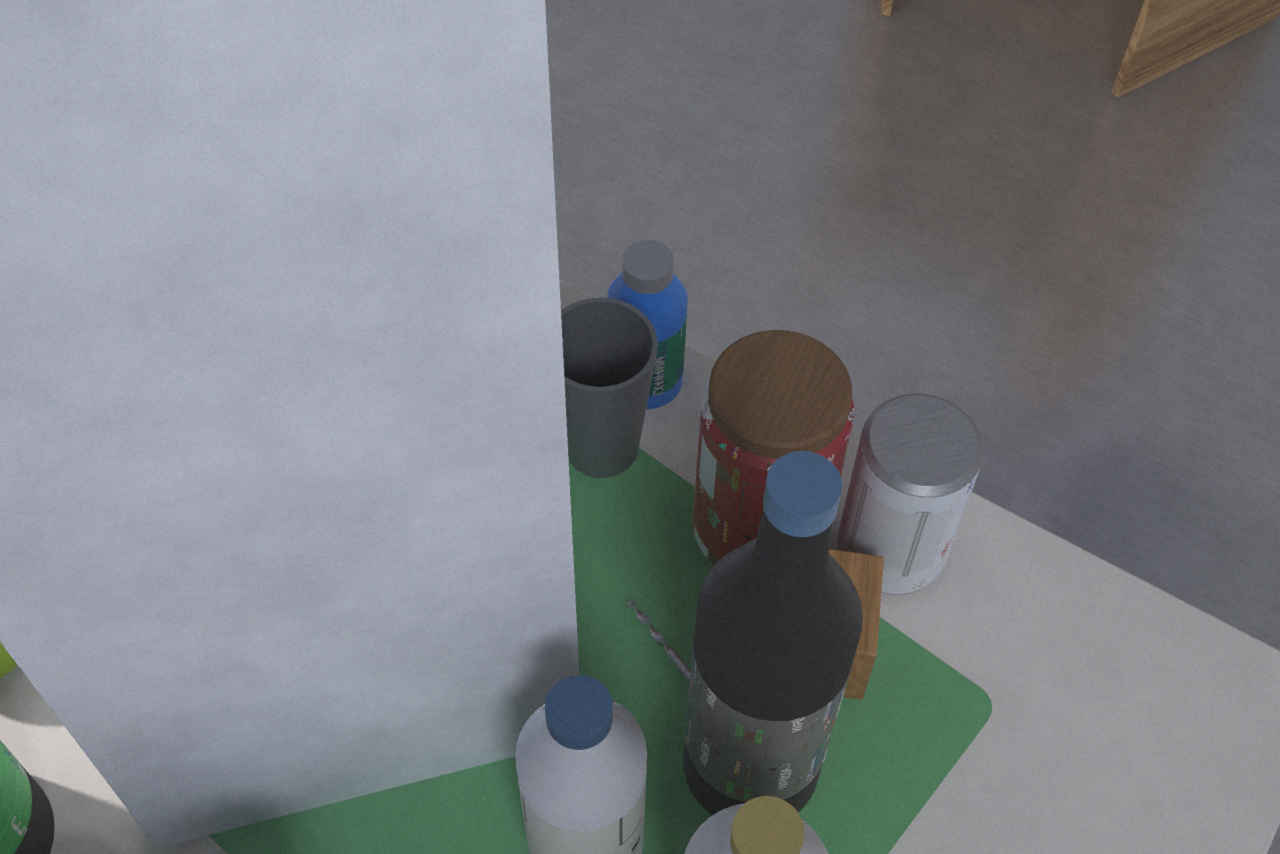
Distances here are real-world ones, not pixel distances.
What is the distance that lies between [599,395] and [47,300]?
43.6 cm

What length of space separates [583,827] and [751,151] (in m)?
1.768

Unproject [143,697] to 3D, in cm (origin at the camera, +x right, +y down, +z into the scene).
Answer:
(-22.1, 12.0, 70.8)

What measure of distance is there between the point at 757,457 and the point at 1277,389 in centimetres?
156.3

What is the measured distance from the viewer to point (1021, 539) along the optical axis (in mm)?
964

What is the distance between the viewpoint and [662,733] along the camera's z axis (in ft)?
2.924

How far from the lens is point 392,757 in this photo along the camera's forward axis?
83.8 centimetres

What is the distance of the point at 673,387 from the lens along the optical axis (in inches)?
39.55

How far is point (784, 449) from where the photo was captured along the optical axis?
81.9 centimetres

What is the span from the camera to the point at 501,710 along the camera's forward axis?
32.53 inches

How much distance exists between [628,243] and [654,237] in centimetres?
3.9

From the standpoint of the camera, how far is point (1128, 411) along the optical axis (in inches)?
84.47

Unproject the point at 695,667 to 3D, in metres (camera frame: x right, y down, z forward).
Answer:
(0.026, 0.114, 0.757)

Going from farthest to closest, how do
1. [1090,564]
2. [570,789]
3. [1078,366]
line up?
[1078,366] → [1090,564] → [570,789]

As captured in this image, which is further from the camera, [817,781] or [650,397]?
[650,397]

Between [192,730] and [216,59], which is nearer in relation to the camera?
[216,59]

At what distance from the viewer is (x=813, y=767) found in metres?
0.815
